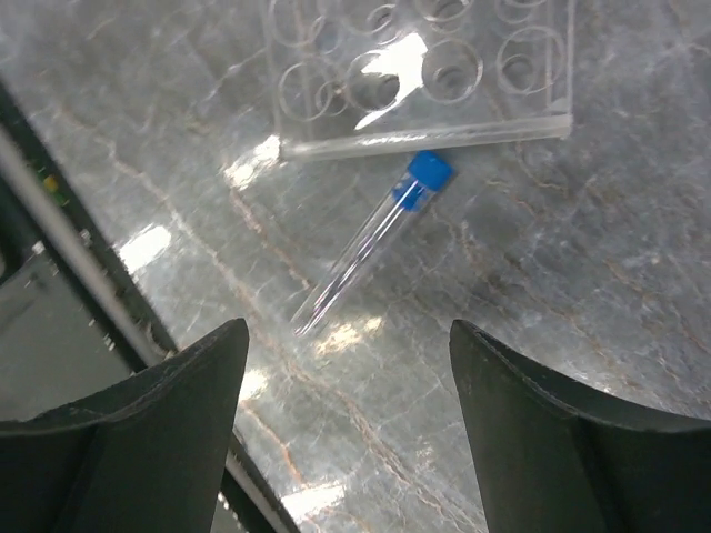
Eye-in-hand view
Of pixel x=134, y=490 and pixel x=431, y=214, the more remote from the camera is pixel x=431, y=214.
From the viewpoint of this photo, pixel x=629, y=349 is 148mm away.
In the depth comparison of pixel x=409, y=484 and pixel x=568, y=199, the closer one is pixel x=568, y=199.
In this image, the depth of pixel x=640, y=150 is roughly 130mm.
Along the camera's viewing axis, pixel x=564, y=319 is 150mm out.
